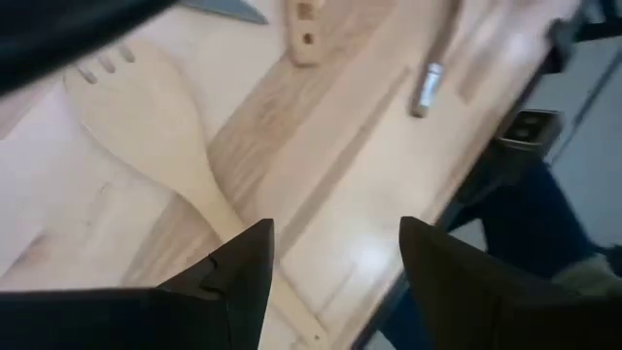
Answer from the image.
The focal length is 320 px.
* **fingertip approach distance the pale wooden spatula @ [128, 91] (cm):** 10.5
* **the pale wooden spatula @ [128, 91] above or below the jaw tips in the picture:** above
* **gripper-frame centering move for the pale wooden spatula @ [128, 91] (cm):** left: 12.6 and up: 3.9
